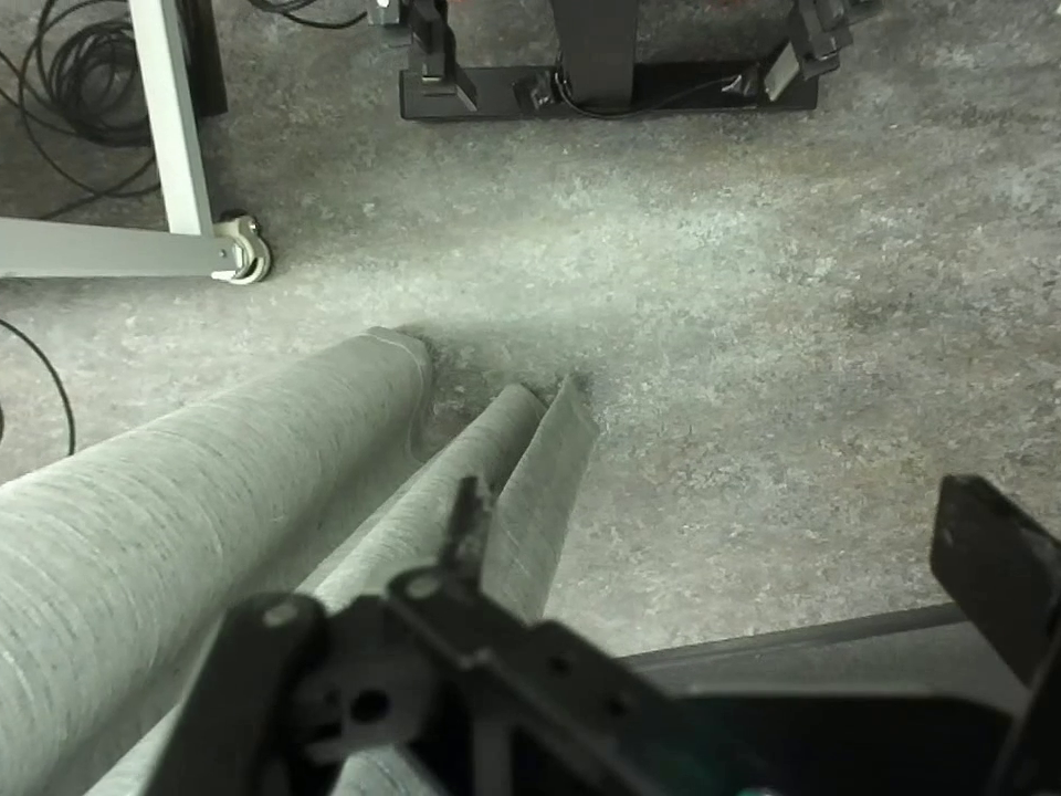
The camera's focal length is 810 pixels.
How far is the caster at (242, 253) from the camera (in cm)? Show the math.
Physical span ≈ 10.6 cm
Endpoints: (240, 284), (245, 214)
Apparent span = √((245 − 240)² + (284 − 214)²) = 70 px
Depth = focal length × physical span / apparent span = 810 × 10.6 / 70 = 122.7 cm
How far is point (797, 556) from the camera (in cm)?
126.9
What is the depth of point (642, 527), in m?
1.28
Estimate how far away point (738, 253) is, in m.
1.20
